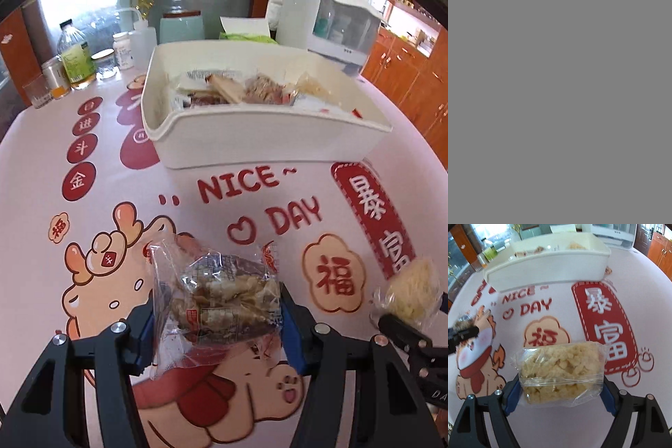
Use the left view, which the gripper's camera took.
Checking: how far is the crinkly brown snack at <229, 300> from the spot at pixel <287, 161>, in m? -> Approximately 0.21 m
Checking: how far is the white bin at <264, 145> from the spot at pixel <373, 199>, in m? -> Approximately 0.18 m
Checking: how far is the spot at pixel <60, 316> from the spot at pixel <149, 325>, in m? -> Approximately 0.17 m
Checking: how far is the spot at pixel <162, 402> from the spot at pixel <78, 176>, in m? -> Approximately 0.28 m
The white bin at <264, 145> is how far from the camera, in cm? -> Approximately 22 cm
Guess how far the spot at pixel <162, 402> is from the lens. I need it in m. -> Approximately 0.13 m
